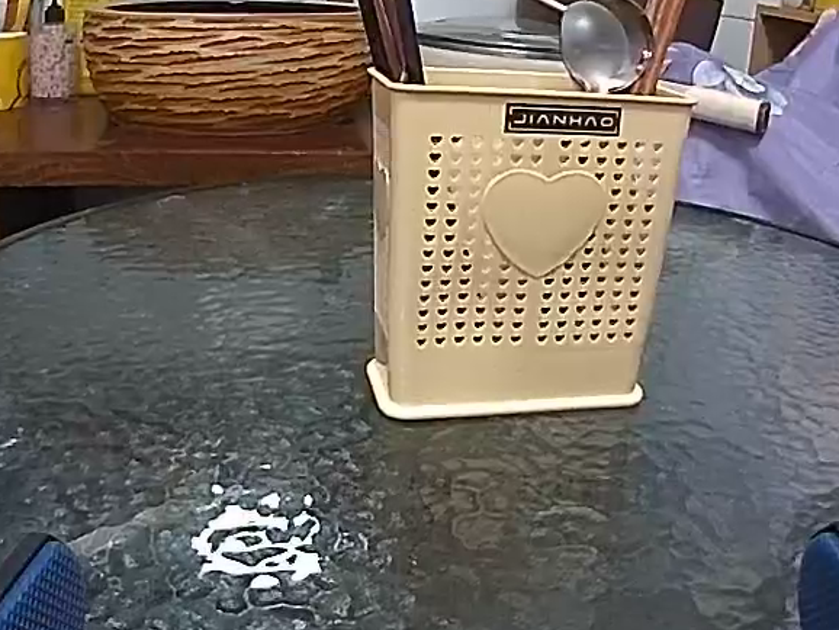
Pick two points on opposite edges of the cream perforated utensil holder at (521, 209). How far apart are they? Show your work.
Actual size ~ 13.8 cm
Edge pixels: (374, 242), (663, 248)
Apparent size = sqrt((663 - 374)**2 + (248 - 242)**2) = 289 px
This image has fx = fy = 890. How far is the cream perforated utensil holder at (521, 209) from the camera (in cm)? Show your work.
Depth = focal length * actual size / apparent size = 890 * 13.8 / 289 = 42.5 cm
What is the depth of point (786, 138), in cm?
97.9
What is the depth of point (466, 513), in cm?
35.5
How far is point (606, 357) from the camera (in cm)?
43.6
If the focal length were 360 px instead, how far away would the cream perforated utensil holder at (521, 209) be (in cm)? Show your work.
Depth = focal length * actual size / apparent size = 360 * 13.8 / 289 = 17.2 cm
